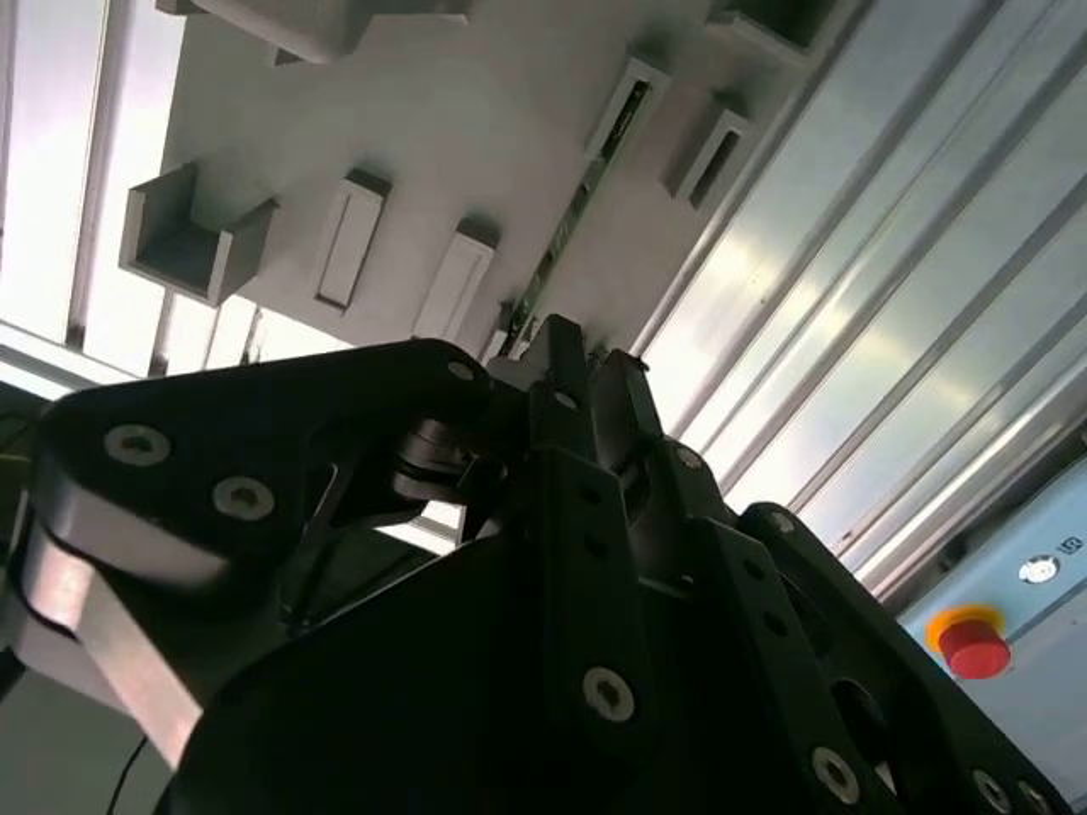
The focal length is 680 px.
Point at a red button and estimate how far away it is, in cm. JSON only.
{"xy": [975, 652], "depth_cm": 32.2}
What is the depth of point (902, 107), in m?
0.248
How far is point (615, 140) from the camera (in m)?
0.238
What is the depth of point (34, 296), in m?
0.309
